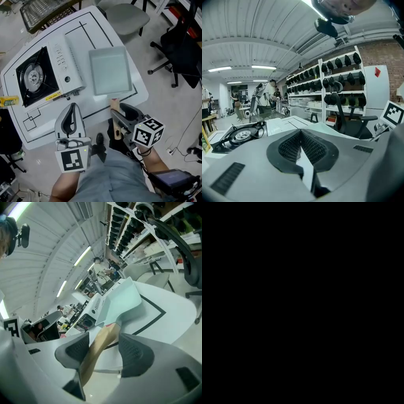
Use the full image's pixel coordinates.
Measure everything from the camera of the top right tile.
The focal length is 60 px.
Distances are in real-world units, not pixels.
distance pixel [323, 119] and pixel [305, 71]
1.74 m.
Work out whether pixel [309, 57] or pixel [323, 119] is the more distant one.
Pixel [309, 57].
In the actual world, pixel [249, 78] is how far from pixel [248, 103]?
2.44 m.
